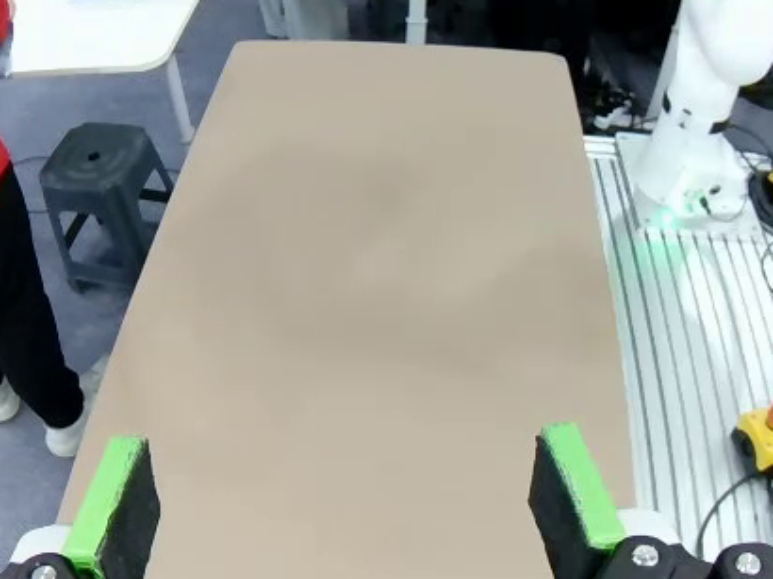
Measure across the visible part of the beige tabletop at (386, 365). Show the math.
Real size ≈ 59.4 cm
Edges: (110, 373), (621, 360)
Size in the image = sqrt((621 - 110)^2 + (373 - 360)^2) = 511 px
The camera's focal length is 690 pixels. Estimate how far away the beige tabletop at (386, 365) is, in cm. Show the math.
Distance from the camera = focal length * real size / size in the image = 690 * 59.4 / 511 = 80.2 cm
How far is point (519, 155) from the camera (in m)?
0.976
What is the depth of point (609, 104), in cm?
235.7
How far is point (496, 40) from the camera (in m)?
2.461
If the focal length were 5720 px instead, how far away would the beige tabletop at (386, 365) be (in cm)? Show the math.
Distance from the camera = focal length * real size / size in the image = 5720 * 59.4 / 511 = 664.9 cm
